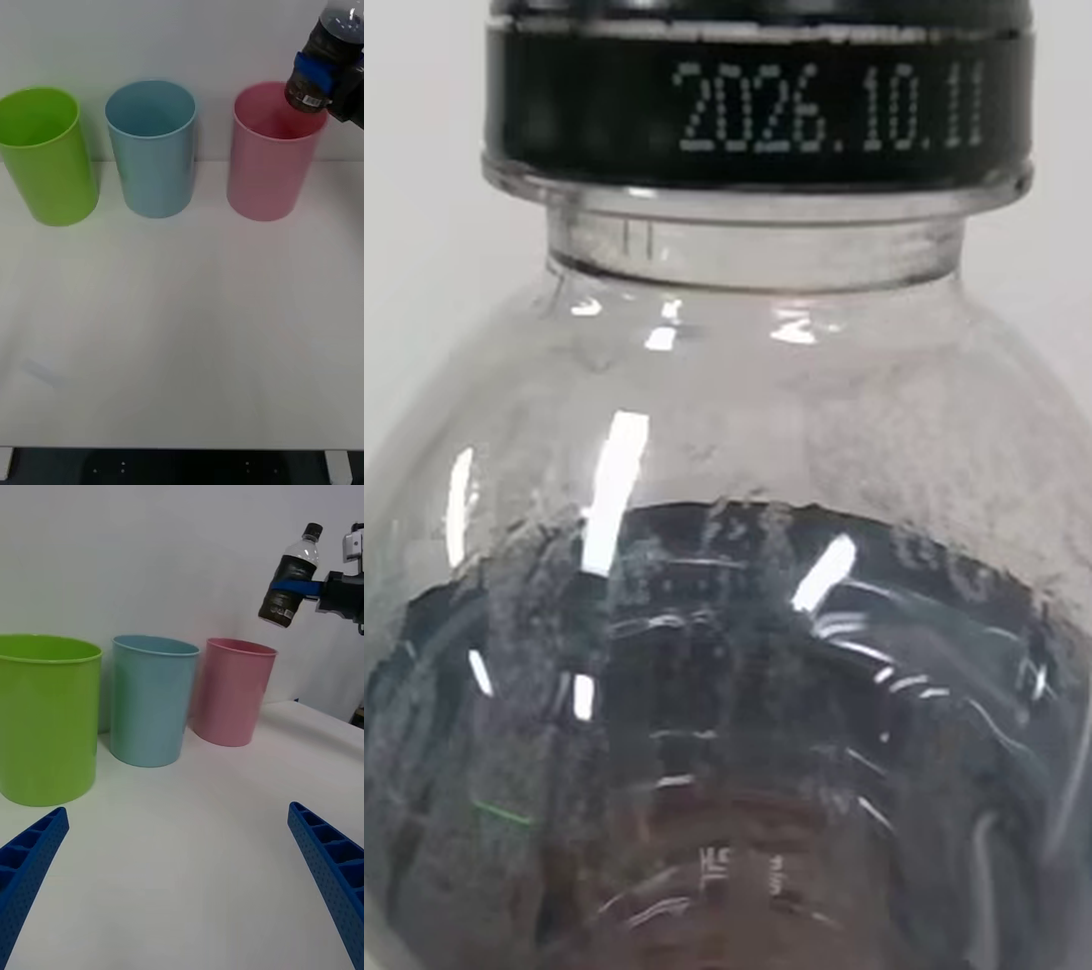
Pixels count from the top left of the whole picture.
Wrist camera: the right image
I'm trying to tell which is farther from the camera, the surface at (x=432, y=83) or the surface at (x=370, y=374).
A. the surface at (x=432, y=83) B. the surface at (x=370, y=374)
B. the surface at (x=370, y=374)
From where this photo was taken, how far away is the surface at (x=400, y=110)?
A. 62.0 centimetres B. 33.0 centimetres C. 9.3 centimetres D. 17.5 centimetres
B. 33.0 centimetres
Depth reading at the surface at (x=385, y=251)?
A. 34.9 centimetres B. 55.4 centimetres
A. 34.9 centimetres
Could you tell me how far apart the surface at (x=370, y=374) and the surface at (x=400, y=110) really are?
A. 6.3 centimetres B. 4.2 centimetres C. 9.4 centimetres D. 2.8 centimetres
C. 9.4 centimetres
